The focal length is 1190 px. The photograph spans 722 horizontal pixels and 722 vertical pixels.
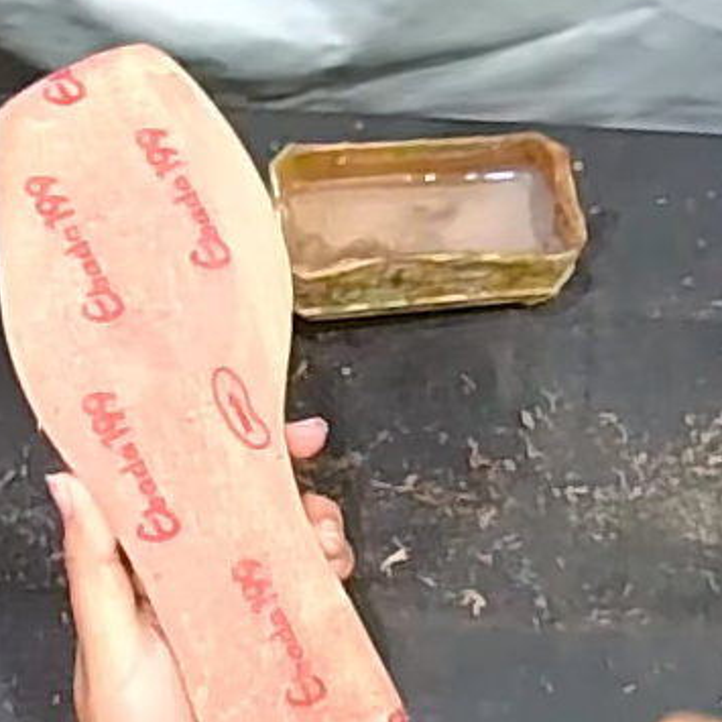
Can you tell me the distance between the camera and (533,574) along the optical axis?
48.2 cm

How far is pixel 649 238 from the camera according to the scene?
1.758ft

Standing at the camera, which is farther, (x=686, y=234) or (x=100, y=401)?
(x=686, y=234)

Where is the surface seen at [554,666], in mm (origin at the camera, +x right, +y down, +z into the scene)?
(73, 115, 451)

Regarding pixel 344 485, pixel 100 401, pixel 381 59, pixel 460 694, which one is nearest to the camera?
pixel 100 401

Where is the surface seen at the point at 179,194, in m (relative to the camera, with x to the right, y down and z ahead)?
(-0.055, -0.051, 0.362)

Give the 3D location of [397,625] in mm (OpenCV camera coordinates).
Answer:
(14, 102, 457)

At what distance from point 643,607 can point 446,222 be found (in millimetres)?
182

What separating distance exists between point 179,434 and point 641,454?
0.245 m

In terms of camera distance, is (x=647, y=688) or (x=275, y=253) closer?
(x=275, y=253)

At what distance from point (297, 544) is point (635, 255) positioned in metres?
0.246

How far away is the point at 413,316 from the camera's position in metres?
0.523

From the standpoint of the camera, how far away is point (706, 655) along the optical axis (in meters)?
0.456

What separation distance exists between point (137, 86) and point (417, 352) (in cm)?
20.1

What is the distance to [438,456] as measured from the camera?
515 mm

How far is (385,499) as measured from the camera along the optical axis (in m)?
0.504

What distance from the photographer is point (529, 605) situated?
469mm

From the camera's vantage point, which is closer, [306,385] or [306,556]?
[306,556]

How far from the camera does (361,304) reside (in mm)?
495

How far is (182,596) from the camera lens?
0.344 meters

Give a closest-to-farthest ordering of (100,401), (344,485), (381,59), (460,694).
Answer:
(100,401), (460,694), (344,485), (381,59)

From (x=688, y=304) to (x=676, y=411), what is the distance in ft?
0.154

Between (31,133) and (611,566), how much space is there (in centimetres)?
28.6
